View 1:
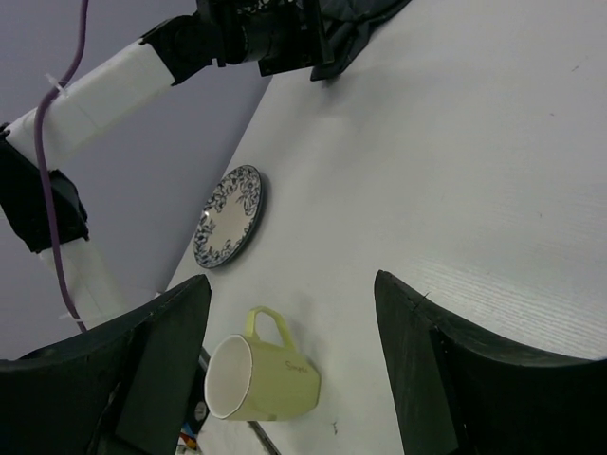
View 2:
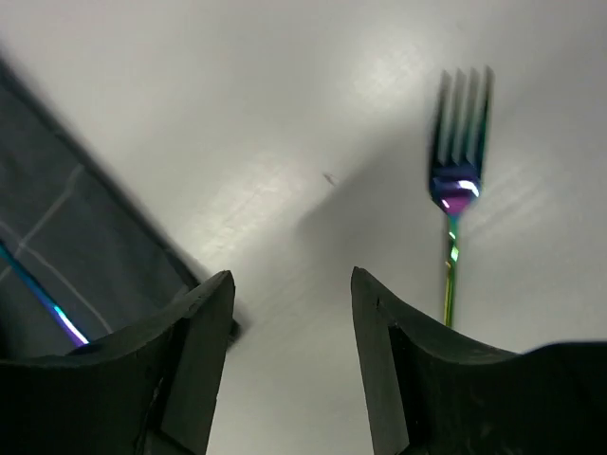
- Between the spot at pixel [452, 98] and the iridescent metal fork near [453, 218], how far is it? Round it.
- 5 centimetres
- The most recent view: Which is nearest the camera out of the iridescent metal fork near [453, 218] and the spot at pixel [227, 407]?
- The iridescent metal fork near [453, 218]
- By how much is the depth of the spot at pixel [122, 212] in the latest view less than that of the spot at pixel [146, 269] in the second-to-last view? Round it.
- 64 centimetres
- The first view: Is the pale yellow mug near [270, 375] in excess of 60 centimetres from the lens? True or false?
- False
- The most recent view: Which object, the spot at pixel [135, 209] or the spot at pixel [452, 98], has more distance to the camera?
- The spot at pixel [135, 209]
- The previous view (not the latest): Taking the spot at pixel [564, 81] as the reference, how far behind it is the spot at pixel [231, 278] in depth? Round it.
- 30 centimetres
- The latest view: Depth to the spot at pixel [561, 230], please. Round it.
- 17 centimetres
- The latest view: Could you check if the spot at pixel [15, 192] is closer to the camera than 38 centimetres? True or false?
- True
